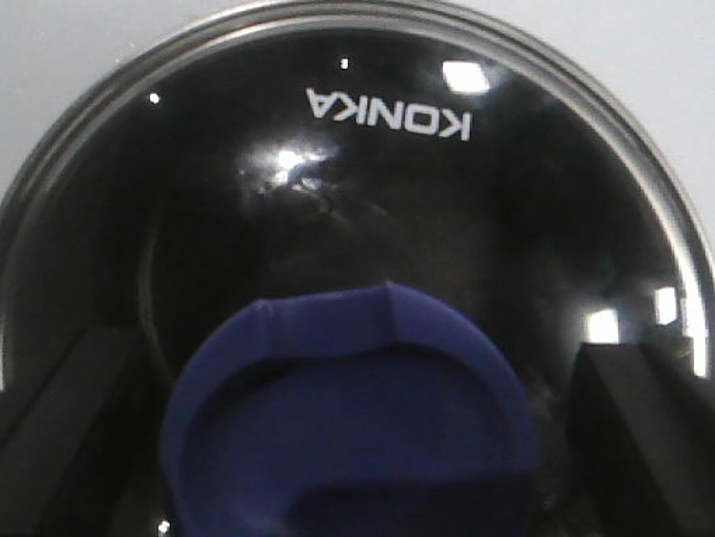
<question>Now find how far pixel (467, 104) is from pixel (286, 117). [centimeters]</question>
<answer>Approximately 3.9 cm.</answer>
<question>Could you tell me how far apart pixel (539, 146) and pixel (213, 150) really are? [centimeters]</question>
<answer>Approximately 7.0 cm.</answer>
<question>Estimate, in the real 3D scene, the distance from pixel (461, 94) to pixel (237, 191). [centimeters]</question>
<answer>Approximately 5.2 cm.</answer>
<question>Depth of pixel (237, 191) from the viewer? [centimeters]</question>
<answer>Approximately 14.8 cm.</answer>
